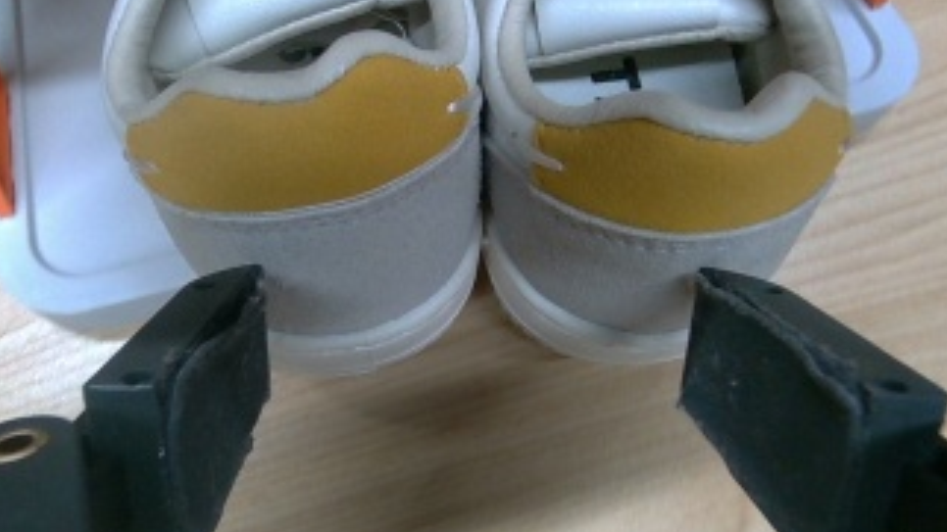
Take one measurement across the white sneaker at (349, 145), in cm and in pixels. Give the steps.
Actual size ≈ 4.9 cm
Edge pixels: (127, 145), (477, 145)
Size in the image = 477 − 127 = 350 px
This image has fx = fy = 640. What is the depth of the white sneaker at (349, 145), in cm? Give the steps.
Depth = focal length × actual size / size in the image = 640 × 4.9 / 350 = 9.0 cm
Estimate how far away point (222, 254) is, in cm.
9.6
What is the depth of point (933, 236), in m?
0.161
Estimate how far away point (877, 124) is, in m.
0.174
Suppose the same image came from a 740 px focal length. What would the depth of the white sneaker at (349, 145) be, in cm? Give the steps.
Depth = focal length × actual size / size in the image = 740 × 4.9 / 350 = 10.4 cm
